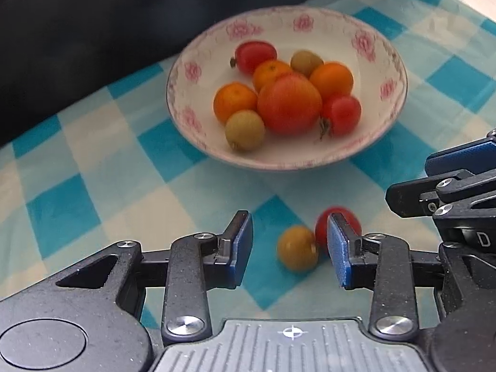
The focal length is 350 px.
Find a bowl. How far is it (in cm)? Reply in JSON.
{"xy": [334, 35], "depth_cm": 31.4}
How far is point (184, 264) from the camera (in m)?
0.09
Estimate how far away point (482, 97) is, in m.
0.28
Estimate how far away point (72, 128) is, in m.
0.28
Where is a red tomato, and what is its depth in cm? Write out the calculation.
Location: (252, 52)
Opposite edges: (237, 66), (269, 43)
Apparent size = √((269 − 237)² + (66 − 43)²) = 39 px
Physical size ≈ 3.3 cm
Depth = focal length × physical size ÷ apparent size = 350 × 3.3 ÷ 39 = 29.6 cm
